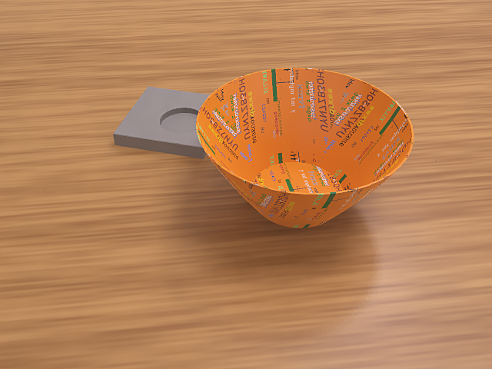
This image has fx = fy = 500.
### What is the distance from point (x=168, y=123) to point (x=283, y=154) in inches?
4.1

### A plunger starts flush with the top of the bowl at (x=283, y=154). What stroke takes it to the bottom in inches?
2.4

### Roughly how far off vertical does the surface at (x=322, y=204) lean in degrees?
27

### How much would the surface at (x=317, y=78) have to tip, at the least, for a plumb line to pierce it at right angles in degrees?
67

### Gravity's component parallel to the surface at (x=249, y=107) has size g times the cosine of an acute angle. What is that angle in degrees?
28

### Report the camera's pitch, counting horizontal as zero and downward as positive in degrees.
42

